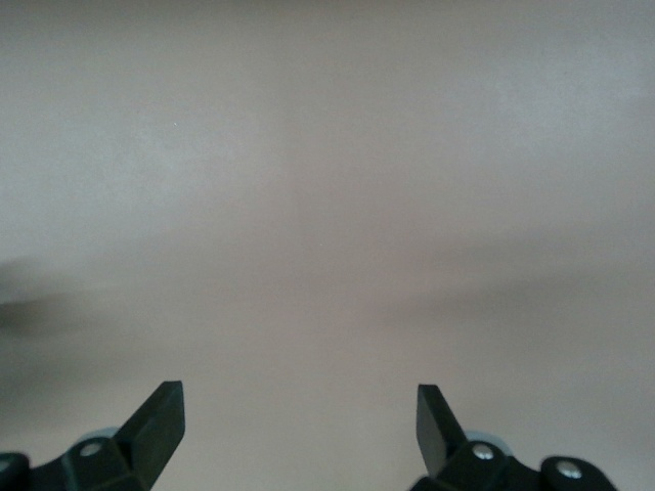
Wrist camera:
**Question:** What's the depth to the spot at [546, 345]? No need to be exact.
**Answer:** Close to 592 millimeters.

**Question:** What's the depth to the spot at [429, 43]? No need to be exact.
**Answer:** Close to 520 millimeters.

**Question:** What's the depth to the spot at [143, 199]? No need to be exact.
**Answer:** Close to 551 millimeters.

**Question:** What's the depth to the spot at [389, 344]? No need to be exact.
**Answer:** Close to 590 millimeters.

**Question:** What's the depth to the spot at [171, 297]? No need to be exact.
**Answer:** Close to 574 millimeters.

